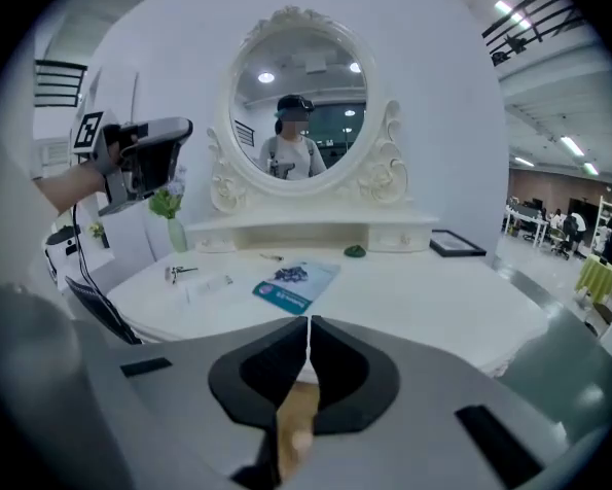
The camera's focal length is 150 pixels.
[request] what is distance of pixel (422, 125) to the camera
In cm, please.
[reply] 31.8
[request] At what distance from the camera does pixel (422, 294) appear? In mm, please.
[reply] 214
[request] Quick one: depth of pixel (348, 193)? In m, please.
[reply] 0.441
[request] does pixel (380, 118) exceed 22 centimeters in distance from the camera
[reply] Yep
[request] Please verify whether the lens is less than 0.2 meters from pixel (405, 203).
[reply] Nope
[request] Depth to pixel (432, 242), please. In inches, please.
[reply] 14.5
